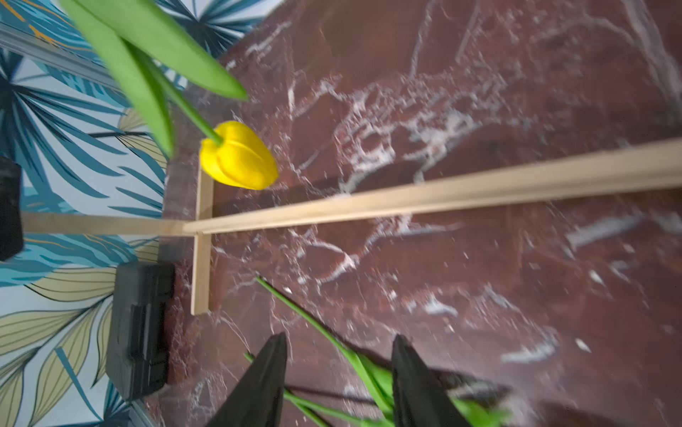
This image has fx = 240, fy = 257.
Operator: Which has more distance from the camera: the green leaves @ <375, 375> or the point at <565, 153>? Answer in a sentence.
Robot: Depth comparison of the point at <565, 153> and the green leaves @ <375, 375>: the farther is the green leaves @ <375, 375>.
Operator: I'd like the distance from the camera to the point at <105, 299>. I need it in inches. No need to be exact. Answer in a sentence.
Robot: The point at <105, 299> lies at roughly 23 inches from the camera.
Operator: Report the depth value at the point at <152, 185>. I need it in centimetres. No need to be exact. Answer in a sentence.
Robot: The point at <152, 185> lies at roughly 66 centimetres from the camera.
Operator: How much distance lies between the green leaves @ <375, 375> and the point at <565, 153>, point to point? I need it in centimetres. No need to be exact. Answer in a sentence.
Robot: As the crow flies, the green leaves @ <375, 375> to the point at <565, 153> is 22 centimetres.
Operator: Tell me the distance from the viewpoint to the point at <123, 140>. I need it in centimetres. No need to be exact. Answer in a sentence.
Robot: The z-distance from the camera to the point at <123, 140> is 62 centimetres.
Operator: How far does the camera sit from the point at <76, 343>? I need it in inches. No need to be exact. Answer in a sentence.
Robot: Looking through the camera, the point at <76, 343> is about 21 inches away.
